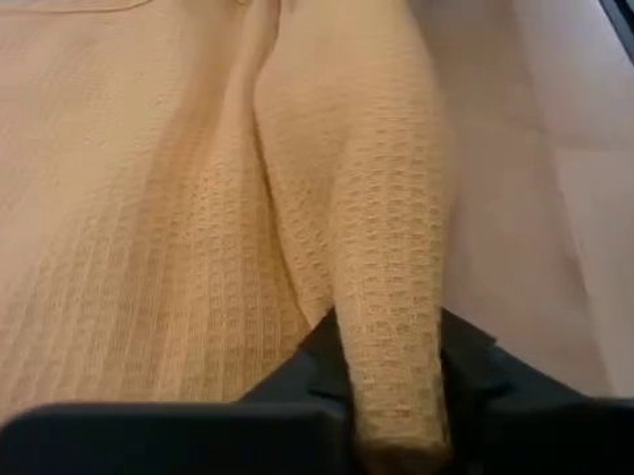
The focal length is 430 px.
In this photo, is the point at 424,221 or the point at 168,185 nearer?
the point at 424,221

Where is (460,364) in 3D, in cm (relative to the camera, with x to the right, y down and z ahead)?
(2.3, 2.0, 6.6)

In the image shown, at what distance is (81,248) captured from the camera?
0.116 m

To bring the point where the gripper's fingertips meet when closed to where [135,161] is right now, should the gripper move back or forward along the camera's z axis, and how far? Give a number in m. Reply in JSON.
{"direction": "forward", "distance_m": 0.025}

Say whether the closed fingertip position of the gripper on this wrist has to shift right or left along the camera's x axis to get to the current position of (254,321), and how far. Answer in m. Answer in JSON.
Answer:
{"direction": "left", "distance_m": 0.031}

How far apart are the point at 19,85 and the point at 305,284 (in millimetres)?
151

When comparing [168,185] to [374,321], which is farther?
[168,185]

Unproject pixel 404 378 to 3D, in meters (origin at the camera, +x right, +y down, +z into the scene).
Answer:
(0.015, 0.023, 0.070)

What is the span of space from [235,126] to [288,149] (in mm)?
31

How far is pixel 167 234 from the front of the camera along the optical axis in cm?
12.2

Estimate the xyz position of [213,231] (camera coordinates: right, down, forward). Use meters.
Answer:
(-0.028, -0.002, 0.120)

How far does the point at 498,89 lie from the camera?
14.6 cm

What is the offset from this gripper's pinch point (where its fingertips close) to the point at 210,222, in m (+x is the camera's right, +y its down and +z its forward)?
(-0.046, -0.024, 0.013)

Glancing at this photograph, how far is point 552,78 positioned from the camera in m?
0.146

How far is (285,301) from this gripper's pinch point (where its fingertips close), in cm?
2.4

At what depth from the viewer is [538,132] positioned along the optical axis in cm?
13.3

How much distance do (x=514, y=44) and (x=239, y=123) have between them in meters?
0.108

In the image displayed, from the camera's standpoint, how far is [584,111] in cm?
13.6

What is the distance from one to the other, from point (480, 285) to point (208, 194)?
81 millimetres

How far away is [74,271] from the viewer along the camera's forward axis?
113 millimetres

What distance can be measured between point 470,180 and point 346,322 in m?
0.072

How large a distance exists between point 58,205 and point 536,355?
0.138m

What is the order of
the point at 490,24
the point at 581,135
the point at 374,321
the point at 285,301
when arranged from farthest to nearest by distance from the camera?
the point at 490,24 > the point at 581,135 > the point at 285,301 > the point at 374,321

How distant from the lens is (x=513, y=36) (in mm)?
162

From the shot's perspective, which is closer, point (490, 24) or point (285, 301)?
point (285, 301)

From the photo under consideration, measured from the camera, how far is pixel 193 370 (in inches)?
3.96

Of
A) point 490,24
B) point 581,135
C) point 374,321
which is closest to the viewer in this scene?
point 374,321
